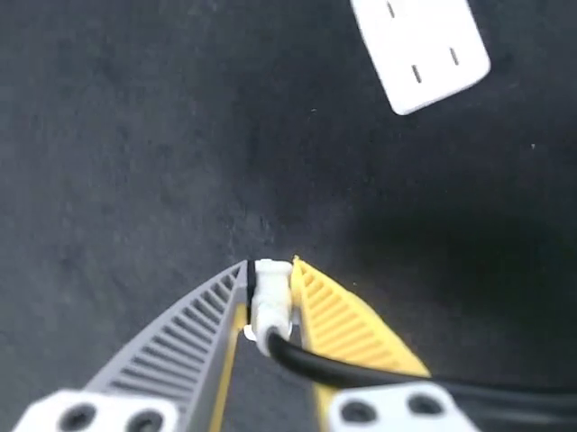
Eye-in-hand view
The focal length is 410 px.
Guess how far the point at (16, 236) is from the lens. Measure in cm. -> 19.0cm
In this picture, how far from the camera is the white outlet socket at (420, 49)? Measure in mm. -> 130mm
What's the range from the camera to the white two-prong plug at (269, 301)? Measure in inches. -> 4.6in
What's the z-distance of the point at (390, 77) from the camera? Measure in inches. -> 5.2in
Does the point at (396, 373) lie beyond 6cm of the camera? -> yes
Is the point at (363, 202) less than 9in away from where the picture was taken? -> yes
